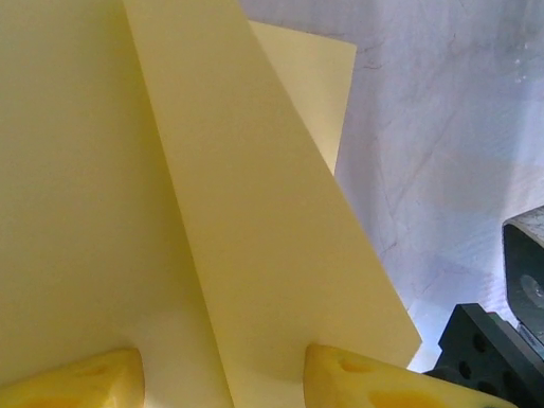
**Can you tell me how I should move the hand, sideways, vertically and forward or back, to get to the paper at pixel (291, 273) in millimeters? Tell me briefly.**
Looks like 15 mm right, 20 mm up and 8 mm forward.

